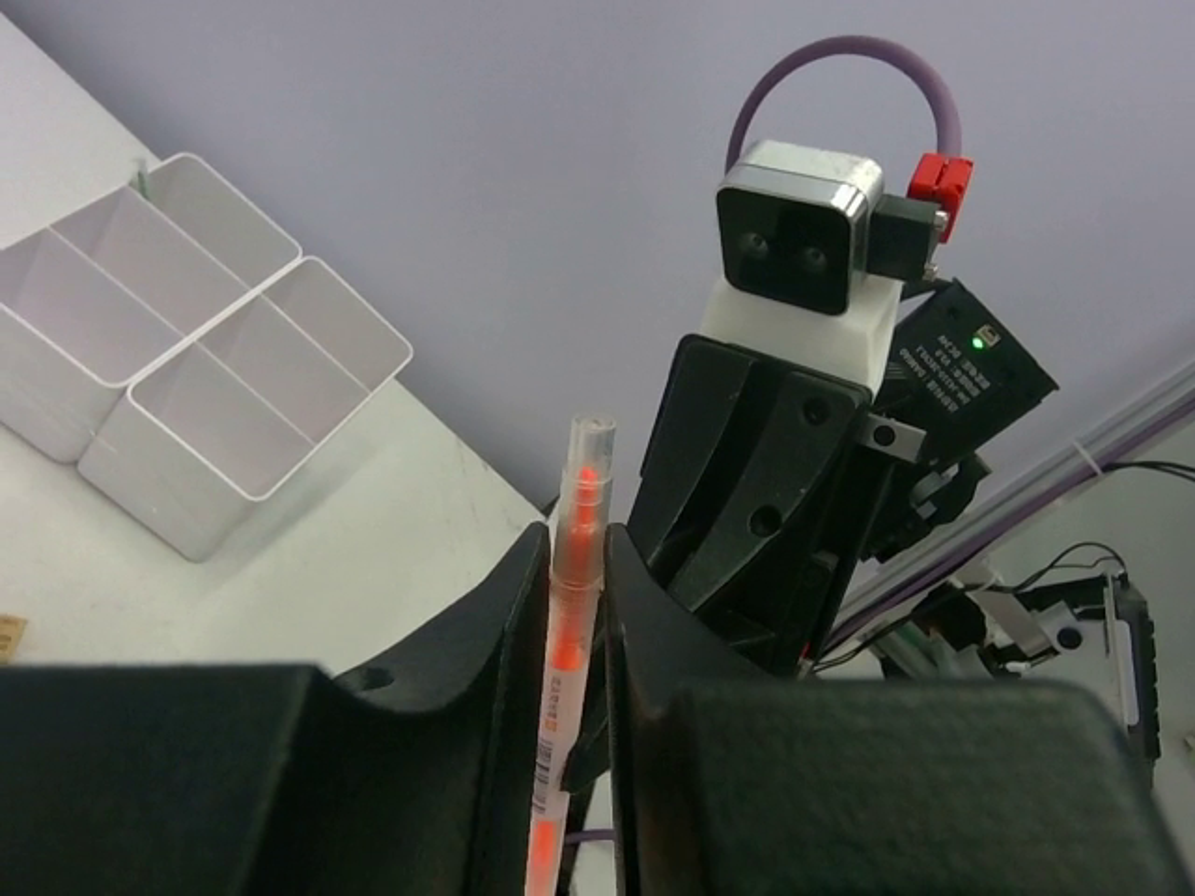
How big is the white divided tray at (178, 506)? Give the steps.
Actual span ≈ 19.6 cm
Edges: (129, 511), (353, 292)
Span in pixels = √((353 - 129)² + (511 - 292)²) = 313 px
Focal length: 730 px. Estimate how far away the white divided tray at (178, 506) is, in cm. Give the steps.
Distance = focal length × actual span / span in pixels = 730 × 19.6 / 313 = 45.7 cm
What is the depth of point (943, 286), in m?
0.254
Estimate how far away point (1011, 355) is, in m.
0.249
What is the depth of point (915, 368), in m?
0.261
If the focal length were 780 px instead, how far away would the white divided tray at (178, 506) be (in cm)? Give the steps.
Distance = focal length × actual span / span in pixels = 780 × 19.6 / 313 = 48.8 cm
